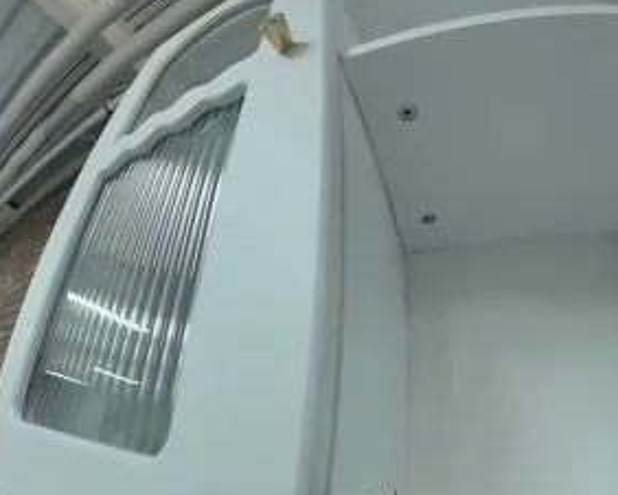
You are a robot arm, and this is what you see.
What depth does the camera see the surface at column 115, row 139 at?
The camera is 33.4 centimeters from the surface at column 115, row 139.
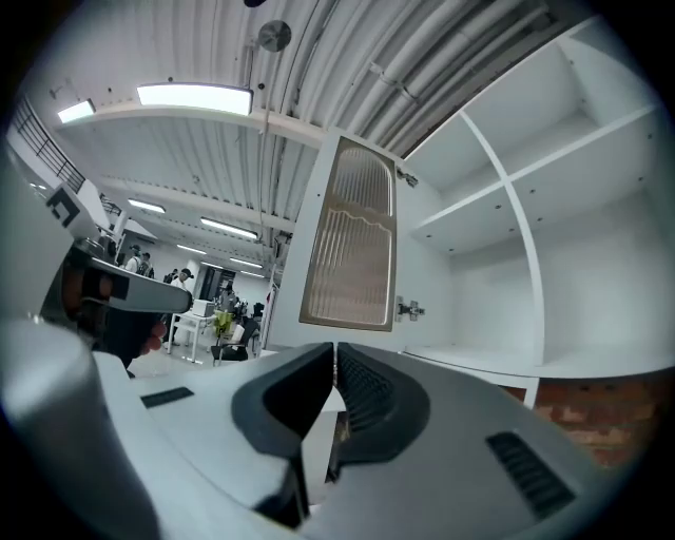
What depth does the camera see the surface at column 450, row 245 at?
The camera is 43.7 centimeters from the surface at column 450, row 245.
